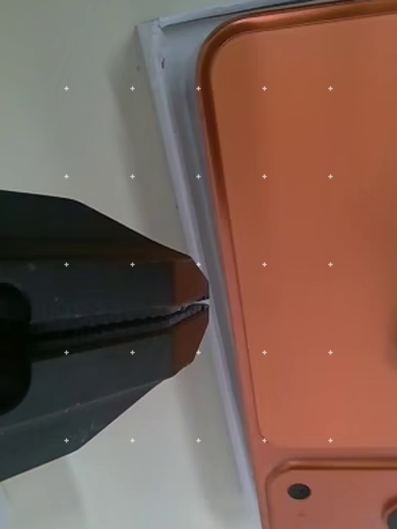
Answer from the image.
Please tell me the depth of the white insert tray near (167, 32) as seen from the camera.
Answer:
The estimated depth of the white insert tray near (167, 32) from the camera is 5.5 in.
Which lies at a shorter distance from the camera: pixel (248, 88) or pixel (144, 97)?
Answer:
In the comparison between pixel (248, 88) and pixel (144, 97), the closer to the camera is pixel (248, 88).
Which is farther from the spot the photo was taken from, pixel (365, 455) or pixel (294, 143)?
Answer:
As for pixel (365, 455) and pixel (294, 143), the farther away is pixel (365, 455).
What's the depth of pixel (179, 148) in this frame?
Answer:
Measured from the camera, pixel (179, 148) is 5.8 in away.
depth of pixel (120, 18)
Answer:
The camera sees pixel (120, 18) at a depth of 5.7 in.
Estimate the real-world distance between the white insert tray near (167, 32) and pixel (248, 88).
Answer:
Measured point to point, the white insert tray near (167, 32) and pixel (248, 88) are 1.8 in apart.
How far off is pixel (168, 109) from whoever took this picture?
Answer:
The range from the camera to pixel (168, 109) is 5.7 in.
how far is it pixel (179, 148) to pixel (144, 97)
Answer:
The distance from pixel (179, 148) to pixel (144, 97) is 0.8 in.
